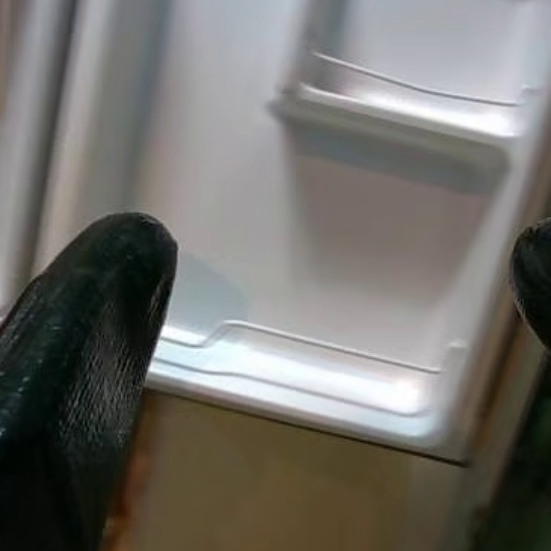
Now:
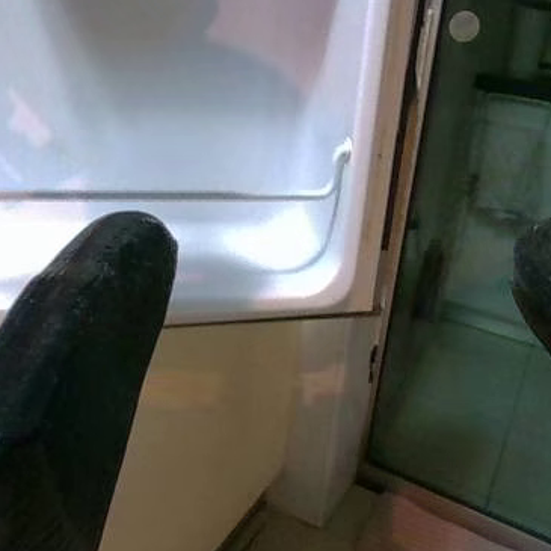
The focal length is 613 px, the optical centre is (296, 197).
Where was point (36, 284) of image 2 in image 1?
on the gripper
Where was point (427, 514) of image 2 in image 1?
out of view
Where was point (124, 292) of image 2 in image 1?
on the gripper
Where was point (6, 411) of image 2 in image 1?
on the gripper
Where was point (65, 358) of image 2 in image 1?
on the gripper
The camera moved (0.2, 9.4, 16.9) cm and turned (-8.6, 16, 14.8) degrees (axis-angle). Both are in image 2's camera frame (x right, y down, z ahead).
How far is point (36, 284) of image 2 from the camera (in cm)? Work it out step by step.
Same point in image 1: it moves with the camera, so can't triangulate
Depth ≈ 7.1 cm
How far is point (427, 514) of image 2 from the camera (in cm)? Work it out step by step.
Same point in image 1: out of view, so can't triangulate
Depth ≈ 94.1 cm
